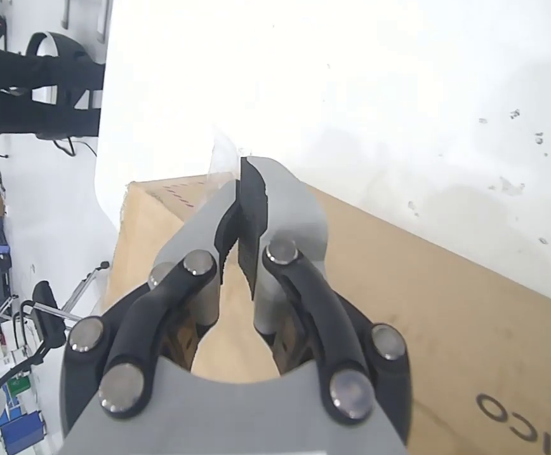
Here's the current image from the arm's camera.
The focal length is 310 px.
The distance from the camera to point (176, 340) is 7.8 cm.
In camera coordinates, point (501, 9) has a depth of 17.4 cm.
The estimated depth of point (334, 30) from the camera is 23.9 cm.
